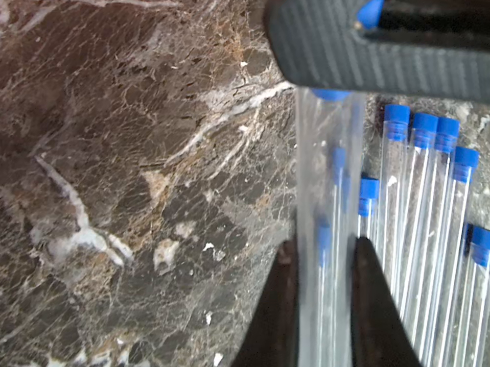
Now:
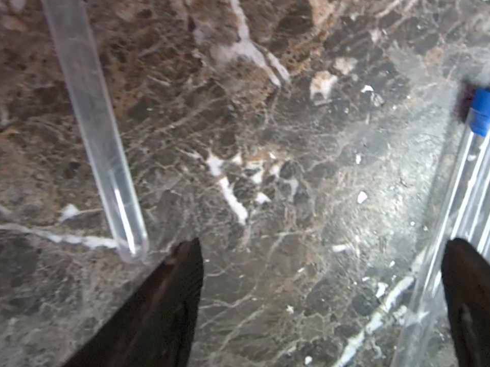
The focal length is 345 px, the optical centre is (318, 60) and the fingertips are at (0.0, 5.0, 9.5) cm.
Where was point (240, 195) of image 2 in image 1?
out of view
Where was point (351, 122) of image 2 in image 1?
[197, 282]
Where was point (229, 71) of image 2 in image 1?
[69, 263]
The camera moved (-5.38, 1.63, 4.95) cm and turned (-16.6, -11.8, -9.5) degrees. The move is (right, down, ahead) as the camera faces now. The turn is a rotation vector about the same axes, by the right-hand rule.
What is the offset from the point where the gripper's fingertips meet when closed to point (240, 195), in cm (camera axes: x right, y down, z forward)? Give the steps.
Match in image 1: out of view, so can't triangulate
Depth ≈ 17.7 cm
Right of the camera ≈ -4.0 cm
Down from the camera ≈ 6.5 cm
From the fingertips = (right, down, depth) − fingertips = (-4.0, 6.5, 17.7) − (0.0, 5.0, 9.5) = (-4.0, 1.5, 8.2) cm
Would the fingertips close on that exact spot? no
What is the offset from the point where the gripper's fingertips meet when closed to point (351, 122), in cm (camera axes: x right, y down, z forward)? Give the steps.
Match in image 1: (197, 282)
Lens distortion: small
Corrected for the turn = (197, 282) rotated by (16.6, 11.8, 9.5) degrees = (260, 140)
Parallax in x = 260 − 351 = -91 px
Pixels from centre = 260 − 318 = -58 px
Depth = (focal length × move right − pixels from centre × move ahead) ÷ parallax = (345 × (-5.38) − (-58) × 4.95) ÷ (-91) = (-1856.1 − (-287.1)) ÷ (-91) = -1569 ÷ (-91) = 17.2 cm
Right of the camera ≈ 1.7 cm
Down from the camera ≈ 2.9 cm
From the fingertips = (right, down, depth) − fingertips = (1.7, 2.9, 17.2) − (0.0, 5.0, 9.5) = (1.7, -2.1, 7.7) cm
Would the fingertips close on that exact spot? no
